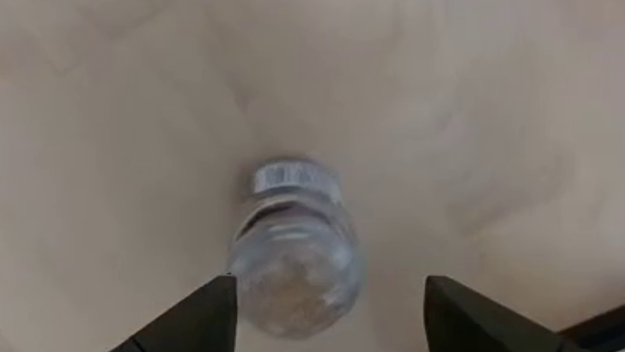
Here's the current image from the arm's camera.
- How far does the small jar lie from the point of view of this shot in mm? Return JSON.
- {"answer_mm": 132}
- Ignore everything else; how wide is the small jar in mm? Return JSON.
- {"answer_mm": 36}
